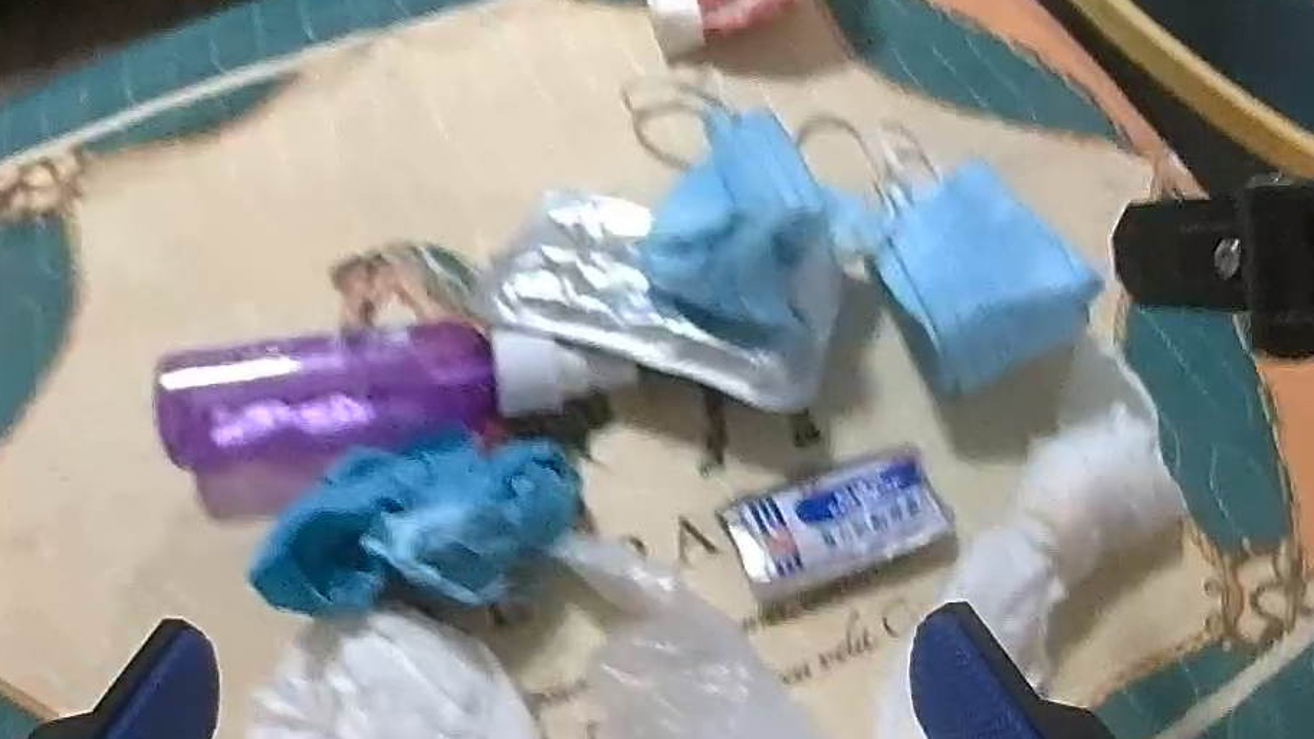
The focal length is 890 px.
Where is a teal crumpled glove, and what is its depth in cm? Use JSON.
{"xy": [423, 531], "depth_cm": 18.1}
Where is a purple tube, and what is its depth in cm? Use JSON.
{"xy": [322, 416], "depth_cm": 21.6}
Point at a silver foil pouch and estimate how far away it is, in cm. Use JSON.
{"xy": [610, 308], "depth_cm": 23.3}
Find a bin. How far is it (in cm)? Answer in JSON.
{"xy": [1242, 35], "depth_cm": 39.6}
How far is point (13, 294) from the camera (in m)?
0.268
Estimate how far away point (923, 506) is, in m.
0.209
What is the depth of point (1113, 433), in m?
0.194
